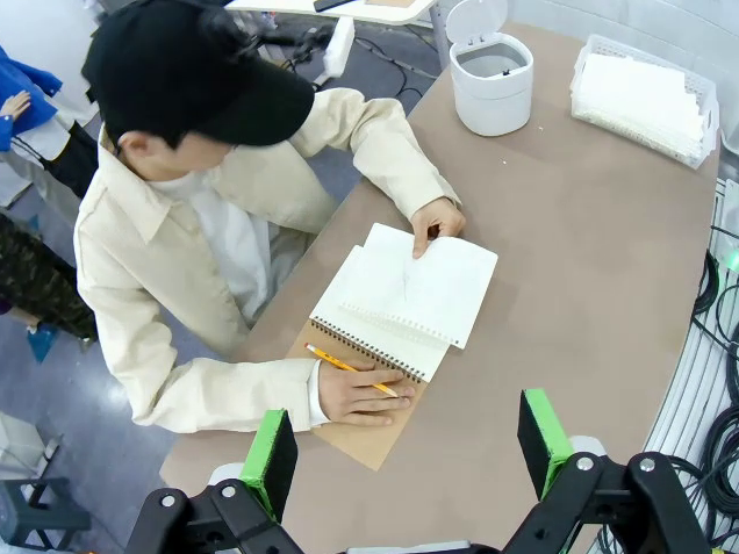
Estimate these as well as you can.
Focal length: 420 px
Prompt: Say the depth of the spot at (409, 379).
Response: 0.56 m

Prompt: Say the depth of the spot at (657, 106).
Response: 0.62 m

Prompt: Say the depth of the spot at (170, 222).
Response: 0.51 m

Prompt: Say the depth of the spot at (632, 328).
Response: 0.52 m

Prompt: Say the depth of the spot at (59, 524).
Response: 1.22 m

